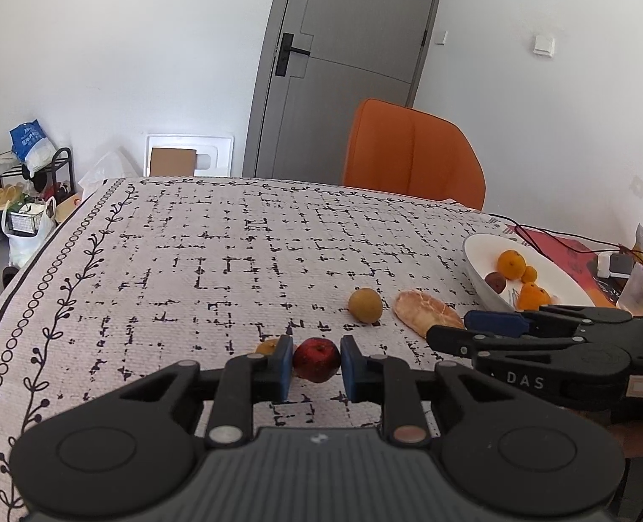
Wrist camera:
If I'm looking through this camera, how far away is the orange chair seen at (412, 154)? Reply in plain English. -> It's about 80.8 cm away.
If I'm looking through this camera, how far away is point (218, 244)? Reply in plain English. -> It's about 28.4 cm away.
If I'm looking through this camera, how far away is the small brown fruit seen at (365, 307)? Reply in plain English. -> It's about 23.1 cm away.
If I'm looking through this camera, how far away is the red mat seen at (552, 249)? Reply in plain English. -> It's about 54.8 cm away.
